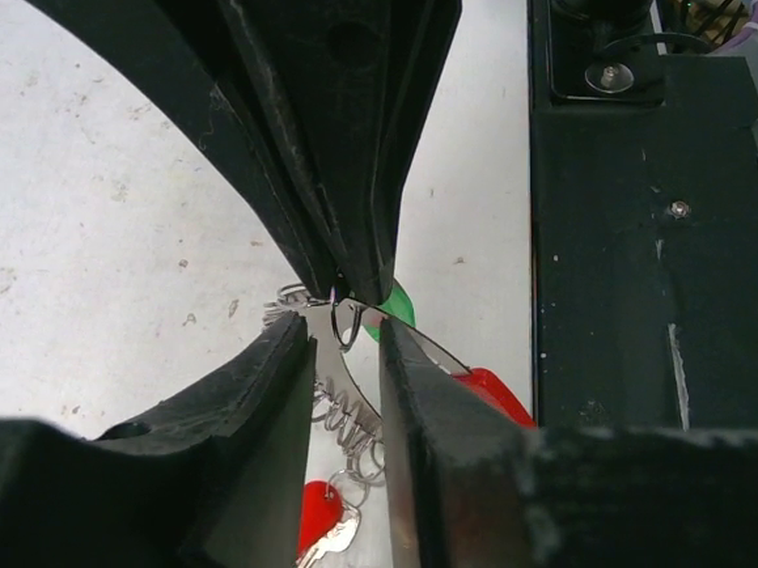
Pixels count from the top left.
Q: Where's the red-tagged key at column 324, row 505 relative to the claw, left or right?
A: Left
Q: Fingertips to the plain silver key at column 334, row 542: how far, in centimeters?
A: 13.8 cm
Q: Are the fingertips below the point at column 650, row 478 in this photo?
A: No
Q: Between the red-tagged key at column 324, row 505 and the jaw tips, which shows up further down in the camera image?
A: The red-tagged key at column 324, row 505
